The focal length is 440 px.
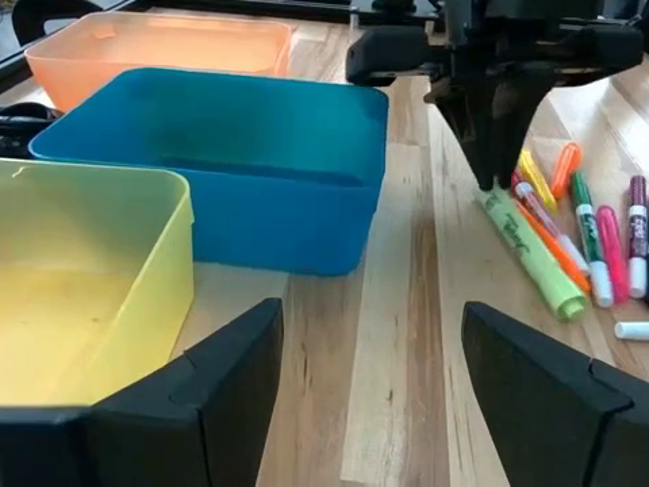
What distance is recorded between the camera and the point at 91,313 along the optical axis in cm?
23.9

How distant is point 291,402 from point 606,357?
0.164m

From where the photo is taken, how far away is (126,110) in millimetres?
317

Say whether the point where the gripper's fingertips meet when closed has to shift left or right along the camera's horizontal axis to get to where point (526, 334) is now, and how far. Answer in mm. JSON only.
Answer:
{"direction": "right", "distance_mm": 26}

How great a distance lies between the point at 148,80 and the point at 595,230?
1.084 feet

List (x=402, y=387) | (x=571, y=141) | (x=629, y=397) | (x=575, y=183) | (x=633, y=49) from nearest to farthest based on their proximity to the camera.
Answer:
(x=629, y=397) → (x=402, y=387) → (x=633, y=49) → (x=575, y=183) → (x=571, y=141)

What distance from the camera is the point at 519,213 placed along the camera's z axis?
0.962ft

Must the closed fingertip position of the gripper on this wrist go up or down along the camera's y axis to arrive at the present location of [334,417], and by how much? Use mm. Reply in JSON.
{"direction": "down", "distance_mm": 58}

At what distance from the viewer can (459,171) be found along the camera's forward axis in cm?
35.4

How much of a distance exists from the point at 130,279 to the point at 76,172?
0.224 feet

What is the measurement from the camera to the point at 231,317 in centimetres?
23.8

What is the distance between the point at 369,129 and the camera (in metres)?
0.311

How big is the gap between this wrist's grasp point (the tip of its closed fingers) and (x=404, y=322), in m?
0.133

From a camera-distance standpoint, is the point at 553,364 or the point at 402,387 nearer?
the point at 553,364

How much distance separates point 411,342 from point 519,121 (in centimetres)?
16.9

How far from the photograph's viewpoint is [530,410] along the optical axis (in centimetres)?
7.5

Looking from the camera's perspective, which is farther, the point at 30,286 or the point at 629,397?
the point at 30,286

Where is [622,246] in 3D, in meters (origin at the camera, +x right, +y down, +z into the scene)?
(0.202, 0.002, 0.287)

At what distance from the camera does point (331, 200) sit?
22.1 cm

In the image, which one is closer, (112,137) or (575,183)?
(112,137)

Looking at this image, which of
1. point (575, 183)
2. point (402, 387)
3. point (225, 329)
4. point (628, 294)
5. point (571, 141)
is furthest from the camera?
point (571, 141)

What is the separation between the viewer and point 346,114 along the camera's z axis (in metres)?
0.317

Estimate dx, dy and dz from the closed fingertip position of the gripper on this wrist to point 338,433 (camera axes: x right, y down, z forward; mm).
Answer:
(-8, 63, 82)

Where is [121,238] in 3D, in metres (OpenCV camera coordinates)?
(-0.113, -0.003, 0.248)

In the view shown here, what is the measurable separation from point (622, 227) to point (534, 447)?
0.293m

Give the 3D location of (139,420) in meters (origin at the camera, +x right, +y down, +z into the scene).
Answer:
(-0.018, 0.017, 0.043)

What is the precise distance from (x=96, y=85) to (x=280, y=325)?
1.080ft
